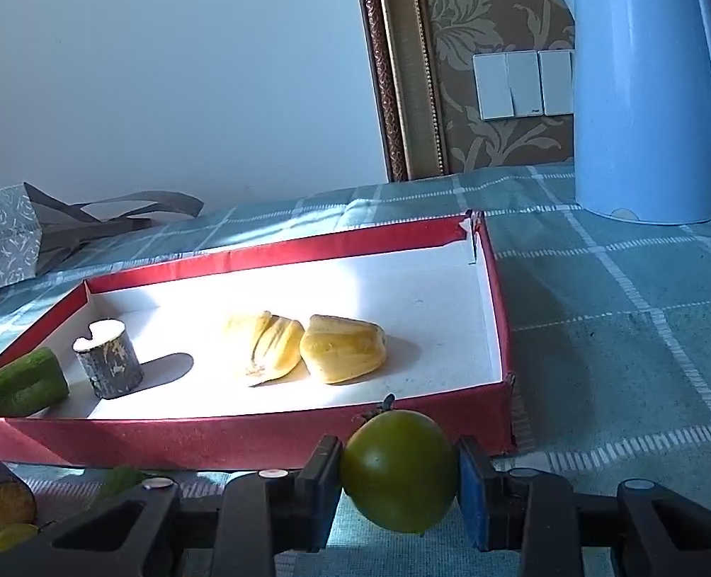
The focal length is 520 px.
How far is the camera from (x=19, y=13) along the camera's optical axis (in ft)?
2.337

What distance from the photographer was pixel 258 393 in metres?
0.266

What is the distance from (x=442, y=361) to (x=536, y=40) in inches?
21.68

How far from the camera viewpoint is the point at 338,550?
16.7 centimetres

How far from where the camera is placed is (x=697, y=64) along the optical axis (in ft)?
1.101

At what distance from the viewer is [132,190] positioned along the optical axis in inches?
31.54

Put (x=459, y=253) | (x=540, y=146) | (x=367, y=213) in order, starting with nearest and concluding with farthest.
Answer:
1. (x=459, y=253)
2. (x=367, y=213)
3. (x=540, y=146)

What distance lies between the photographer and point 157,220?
662 millimetres

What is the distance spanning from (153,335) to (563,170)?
46.3 centimetres

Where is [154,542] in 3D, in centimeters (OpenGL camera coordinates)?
(-3.1, -3.7, -6.8)

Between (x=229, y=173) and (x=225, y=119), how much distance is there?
0.269 ft

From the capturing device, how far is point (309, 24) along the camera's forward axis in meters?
0.671

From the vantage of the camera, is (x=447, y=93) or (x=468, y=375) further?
(x=447, y=93)

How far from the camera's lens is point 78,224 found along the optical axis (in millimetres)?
637

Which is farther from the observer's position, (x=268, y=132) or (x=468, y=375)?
(x=268, y=132)

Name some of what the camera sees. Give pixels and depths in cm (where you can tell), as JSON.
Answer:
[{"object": "blue kettle", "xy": [651, 90], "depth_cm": 35.7}, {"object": "short dark-skinned cylinder", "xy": [110, 358], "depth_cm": 27.4}, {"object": "small yellow-green fruit", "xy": [13, 536]}, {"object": "round green fruit", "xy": [399, 469], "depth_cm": 11.8}]

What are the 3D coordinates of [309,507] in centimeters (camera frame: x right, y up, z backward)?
(-0.9, -4.2, -9.6)

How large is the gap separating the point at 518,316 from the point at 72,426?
239 millimetres
